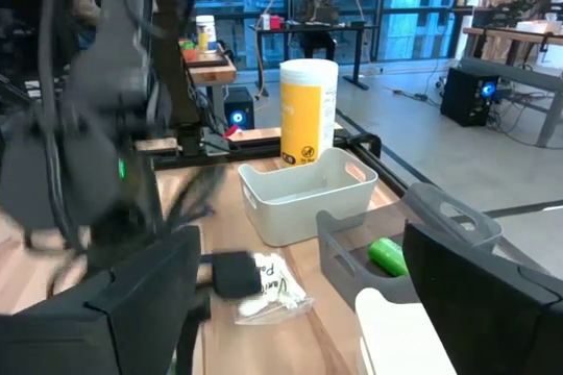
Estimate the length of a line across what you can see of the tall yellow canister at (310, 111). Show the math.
Real size ≈ 10.0 cm
Edge pixels: (282, 111), (335, 111)
Size in the image = 335 − 282 = 53 px
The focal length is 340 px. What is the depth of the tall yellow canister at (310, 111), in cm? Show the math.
Depth = focal length × real size ÷ size in the image = 340 × 10.0 ÷ 53 = 64.2 cm
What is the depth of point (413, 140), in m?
3.169
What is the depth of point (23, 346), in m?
0.041
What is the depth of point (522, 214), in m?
2.060
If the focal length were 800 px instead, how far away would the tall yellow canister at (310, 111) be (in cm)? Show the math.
Depth = focal length × real size ÷ size in the image = 800 × 10.0 ÷ 53 = 150.9 cm
